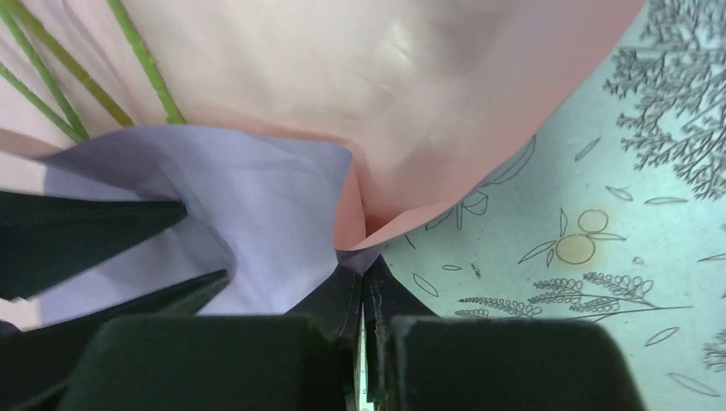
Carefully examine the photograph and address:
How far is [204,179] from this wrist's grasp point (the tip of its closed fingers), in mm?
87

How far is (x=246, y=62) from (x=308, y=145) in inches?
1.79

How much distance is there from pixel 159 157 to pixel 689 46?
203mm

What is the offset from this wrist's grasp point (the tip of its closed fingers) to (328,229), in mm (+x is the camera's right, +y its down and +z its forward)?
(-16, -10, 10)

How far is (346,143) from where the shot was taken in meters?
0.15

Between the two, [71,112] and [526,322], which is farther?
[71,112]

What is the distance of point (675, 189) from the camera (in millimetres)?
108

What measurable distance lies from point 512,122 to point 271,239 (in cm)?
11.3

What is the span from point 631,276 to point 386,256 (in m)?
0.09

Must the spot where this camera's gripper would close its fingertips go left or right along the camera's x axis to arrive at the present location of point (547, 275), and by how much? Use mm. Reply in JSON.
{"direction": "right", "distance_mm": 64}

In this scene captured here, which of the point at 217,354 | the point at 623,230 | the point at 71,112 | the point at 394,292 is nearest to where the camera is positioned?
the point at 217,354

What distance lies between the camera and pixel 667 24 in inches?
3.93

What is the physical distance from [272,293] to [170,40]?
0.13 meters

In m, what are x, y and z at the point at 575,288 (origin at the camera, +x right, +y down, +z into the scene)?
(0.072, 0.027, 0.126)

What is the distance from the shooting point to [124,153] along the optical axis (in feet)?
0.58

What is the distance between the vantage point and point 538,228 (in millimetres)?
126

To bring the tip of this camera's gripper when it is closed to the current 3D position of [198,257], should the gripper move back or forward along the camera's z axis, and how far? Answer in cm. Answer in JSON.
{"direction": "forward", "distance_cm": 4.4}

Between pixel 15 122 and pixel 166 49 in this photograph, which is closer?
pixel 166 49

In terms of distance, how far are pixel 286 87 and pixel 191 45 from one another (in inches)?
2.09

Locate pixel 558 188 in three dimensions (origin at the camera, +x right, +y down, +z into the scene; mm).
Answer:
(63, -7, 121)

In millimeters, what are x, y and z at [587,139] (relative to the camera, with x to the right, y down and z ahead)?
(69, -22, 114)

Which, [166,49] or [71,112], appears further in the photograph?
[71,112]

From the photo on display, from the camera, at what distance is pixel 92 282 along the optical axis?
0.21 meters

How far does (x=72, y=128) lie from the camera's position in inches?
8.24

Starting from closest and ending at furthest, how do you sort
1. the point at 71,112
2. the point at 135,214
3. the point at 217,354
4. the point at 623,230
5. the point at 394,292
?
1. the point at 217,354
2. the point at 394,292
3. the point at 623,230
4. the point at 135,214
5. the point at 71,112

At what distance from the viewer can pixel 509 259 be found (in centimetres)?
13.3

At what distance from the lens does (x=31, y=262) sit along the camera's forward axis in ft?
0.47
